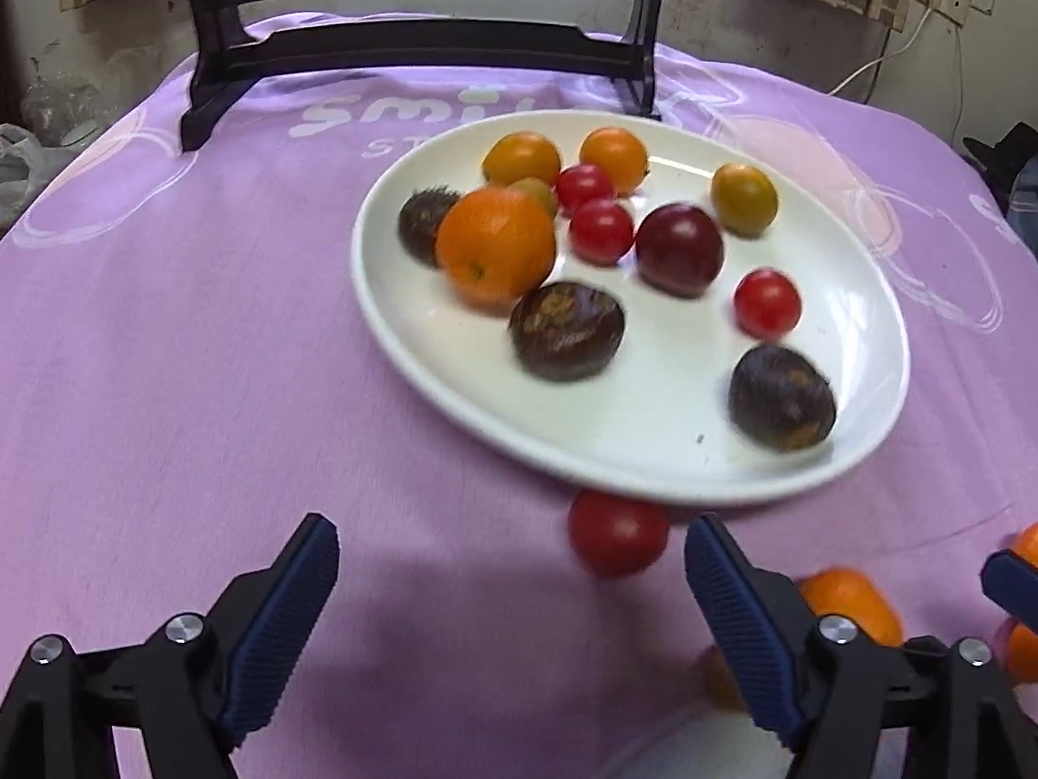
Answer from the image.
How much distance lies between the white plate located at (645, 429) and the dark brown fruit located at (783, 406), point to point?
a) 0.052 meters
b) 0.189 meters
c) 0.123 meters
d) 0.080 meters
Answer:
a) 0.052 meters
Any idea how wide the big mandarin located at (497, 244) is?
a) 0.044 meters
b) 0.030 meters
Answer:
a) 0.044 meters
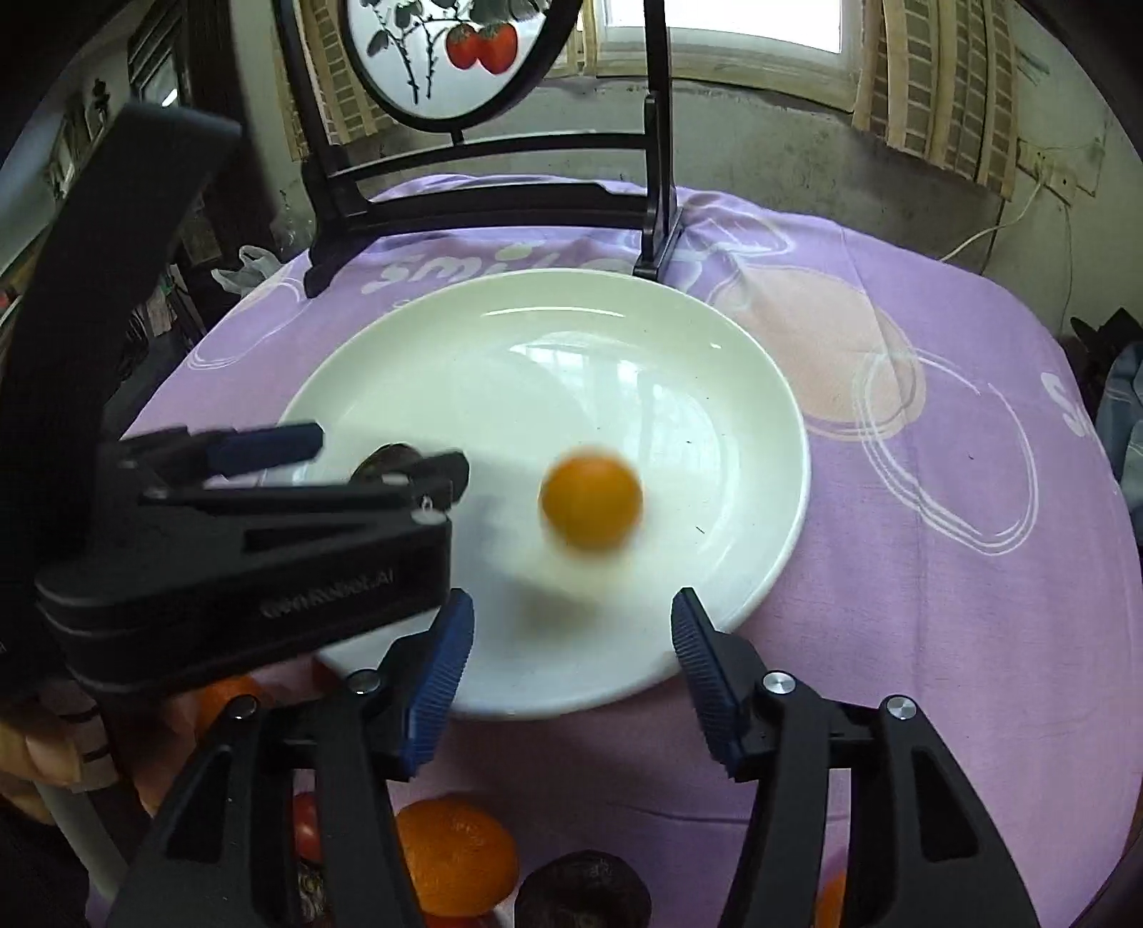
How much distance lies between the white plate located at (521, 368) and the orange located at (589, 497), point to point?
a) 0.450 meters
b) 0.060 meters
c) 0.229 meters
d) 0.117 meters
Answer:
d) 0.117 meters
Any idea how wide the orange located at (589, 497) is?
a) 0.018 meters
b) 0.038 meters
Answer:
b) 0.038 meters
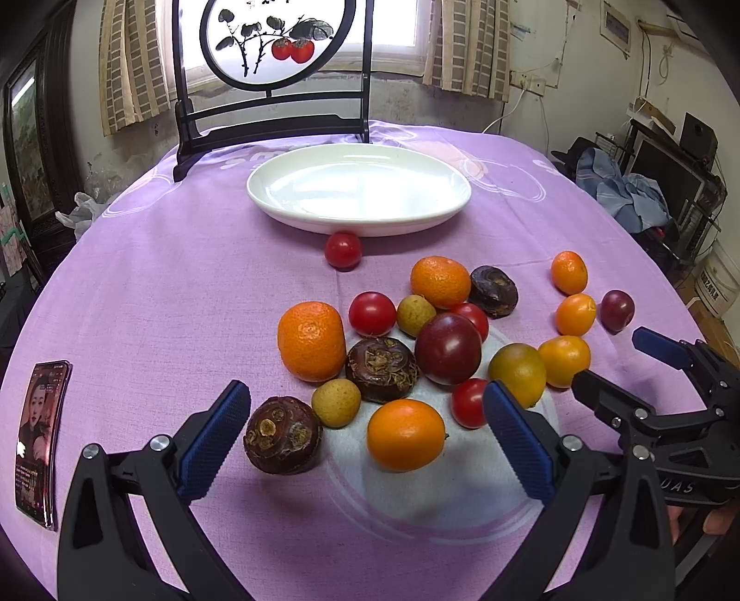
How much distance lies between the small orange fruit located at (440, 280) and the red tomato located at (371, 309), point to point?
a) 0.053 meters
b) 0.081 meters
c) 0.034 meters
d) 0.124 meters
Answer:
a) 0.053 meters
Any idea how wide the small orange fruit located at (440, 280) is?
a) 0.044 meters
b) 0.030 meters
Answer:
a) 0.044 meters
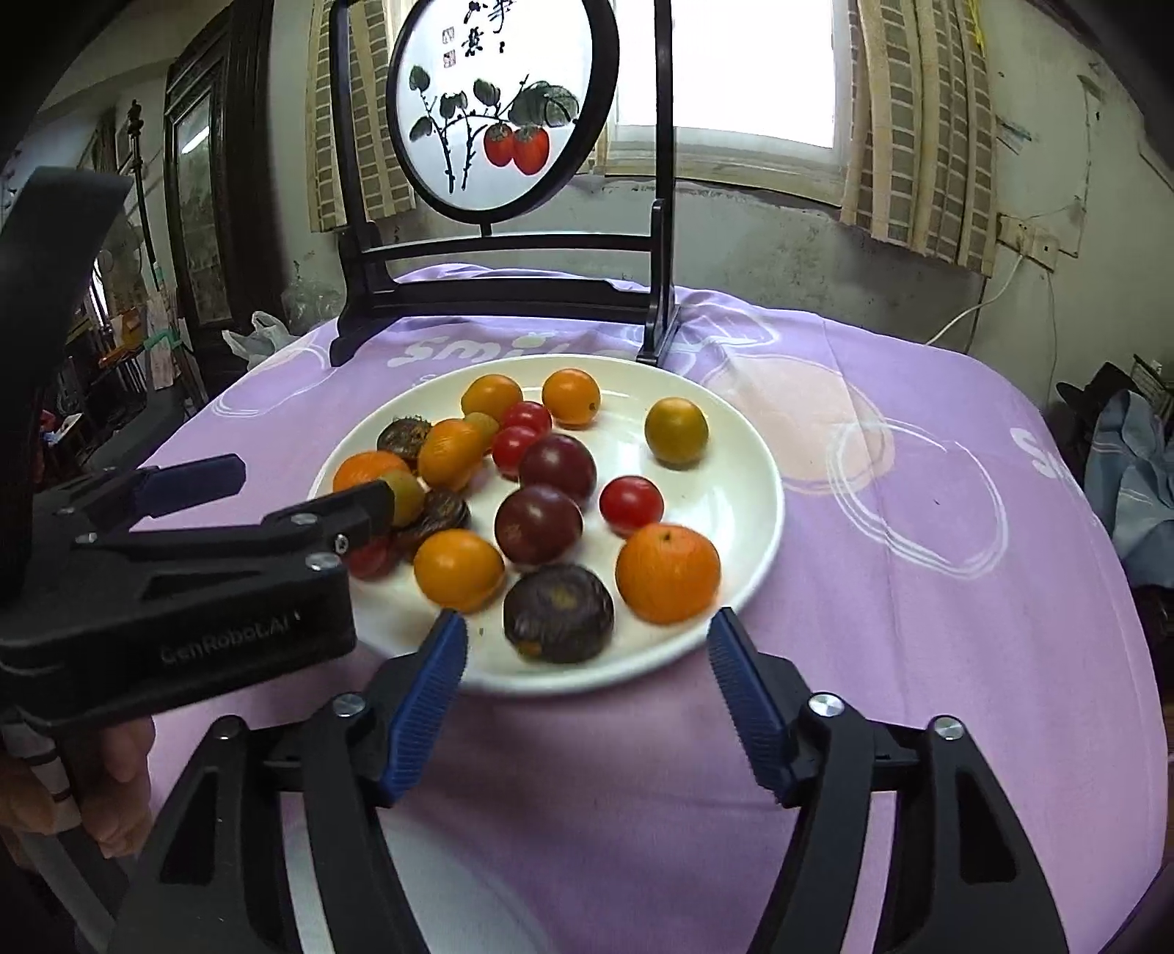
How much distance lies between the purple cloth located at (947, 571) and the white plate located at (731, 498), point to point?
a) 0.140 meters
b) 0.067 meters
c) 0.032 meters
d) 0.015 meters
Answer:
a) 0.140 meters
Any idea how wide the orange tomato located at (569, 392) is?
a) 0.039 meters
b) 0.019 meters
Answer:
a) 0.039 meters
